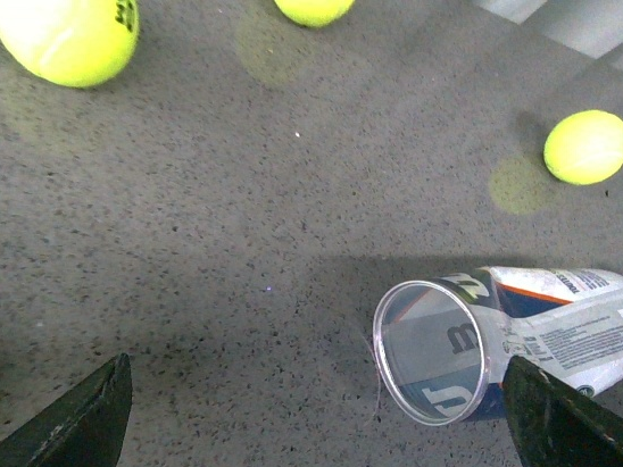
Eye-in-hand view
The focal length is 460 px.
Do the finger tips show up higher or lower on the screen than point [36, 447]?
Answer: Higher.
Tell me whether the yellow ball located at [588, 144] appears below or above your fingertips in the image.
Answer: Above.
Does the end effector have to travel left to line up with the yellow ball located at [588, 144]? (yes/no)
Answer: No.
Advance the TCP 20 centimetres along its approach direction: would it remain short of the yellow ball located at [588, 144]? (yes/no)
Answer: Yes.
